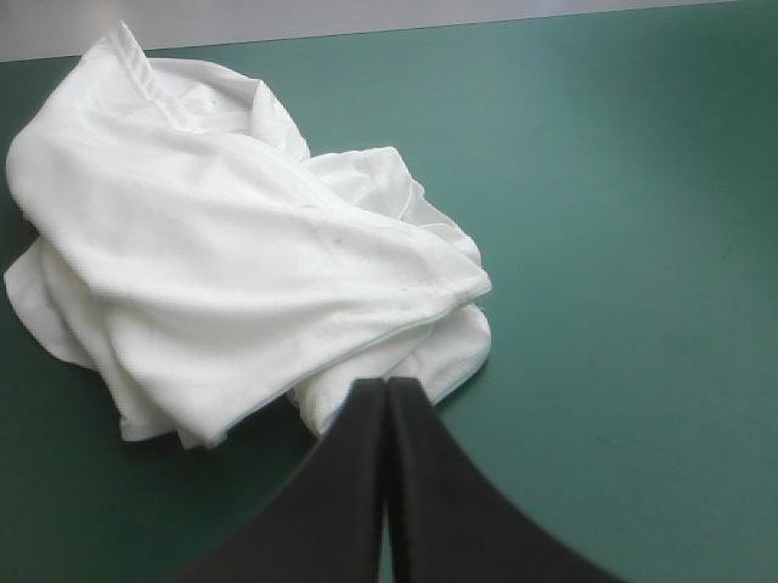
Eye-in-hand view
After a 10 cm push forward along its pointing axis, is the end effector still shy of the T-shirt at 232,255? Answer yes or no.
Yes.
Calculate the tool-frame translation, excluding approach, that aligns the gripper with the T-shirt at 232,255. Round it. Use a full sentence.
The alignment correction needed for the T-shirt at 232,255 in the tool frame is 7 cm to the left and 3 cm down.
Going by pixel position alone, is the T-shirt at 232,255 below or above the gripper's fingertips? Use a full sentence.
The T-shirt at 232,255 appears above the gripper's fingertips in the shot.
